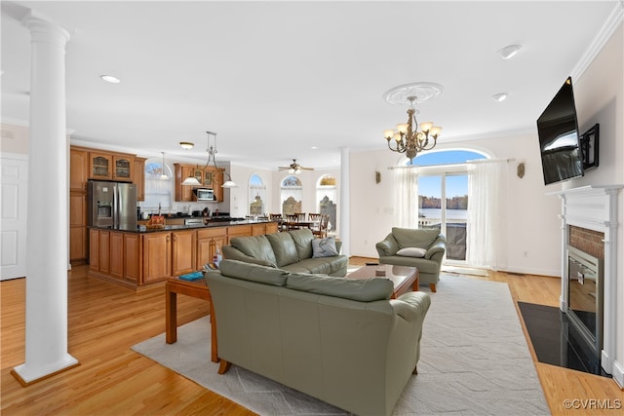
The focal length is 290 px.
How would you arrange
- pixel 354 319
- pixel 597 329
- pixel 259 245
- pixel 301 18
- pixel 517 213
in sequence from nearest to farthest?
pixel 354 319 < pixel 301 18 < pixel 597 329 < pixel 259 245 < pixel 517 213

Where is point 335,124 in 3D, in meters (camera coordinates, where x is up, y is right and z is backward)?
(1.45, 0.41, -5.09)

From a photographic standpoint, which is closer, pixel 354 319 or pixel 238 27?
pixel 354 319

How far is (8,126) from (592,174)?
26.5 feet

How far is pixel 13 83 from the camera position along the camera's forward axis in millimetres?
3381

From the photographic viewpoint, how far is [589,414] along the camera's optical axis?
196cm

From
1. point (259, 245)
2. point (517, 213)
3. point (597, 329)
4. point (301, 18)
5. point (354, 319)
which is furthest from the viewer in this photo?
point (517, 213)

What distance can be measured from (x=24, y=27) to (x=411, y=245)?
5.49 meters

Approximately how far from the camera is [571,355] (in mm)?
2707

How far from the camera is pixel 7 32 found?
2393 mm

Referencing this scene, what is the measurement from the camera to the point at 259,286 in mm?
1994

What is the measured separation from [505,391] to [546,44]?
2859 mm

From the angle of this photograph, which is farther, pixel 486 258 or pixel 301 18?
pixel 486 258

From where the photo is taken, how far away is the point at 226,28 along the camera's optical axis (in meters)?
2.33

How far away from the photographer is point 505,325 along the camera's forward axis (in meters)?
3.30

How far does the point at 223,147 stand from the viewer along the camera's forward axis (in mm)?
7230

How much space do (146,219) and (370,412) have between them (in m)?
7.53

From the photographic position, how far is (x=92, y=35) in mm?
2426

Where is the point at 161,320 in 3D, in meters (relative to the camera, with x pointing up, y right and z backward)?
(-1.28, -1.72, -3.36)

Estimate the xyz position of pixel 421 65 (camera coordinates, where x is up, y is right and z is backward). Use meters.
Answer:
(1.41, 1.09, -2.92)

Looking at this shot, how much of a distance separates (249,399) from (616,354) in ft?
9.38

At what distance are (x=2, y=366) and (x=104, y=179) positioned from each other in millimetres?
5143
